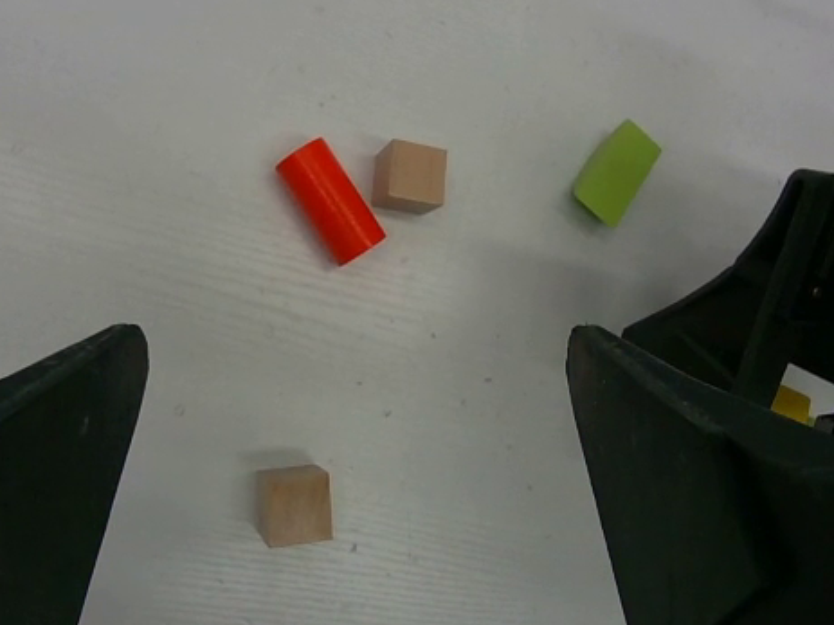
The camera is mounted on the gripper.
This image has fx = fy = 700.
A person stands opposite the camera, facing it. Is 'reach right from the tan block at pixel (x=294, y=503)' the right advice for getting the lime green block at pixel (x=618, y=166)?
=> no
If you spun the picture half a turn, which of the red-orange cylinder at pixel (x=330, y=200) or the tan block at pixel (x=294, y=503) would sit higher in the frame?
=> the tan block
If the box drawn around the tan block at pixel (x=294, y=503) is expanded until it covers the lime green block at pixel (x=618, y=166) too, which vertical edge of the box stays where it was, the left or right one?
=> left
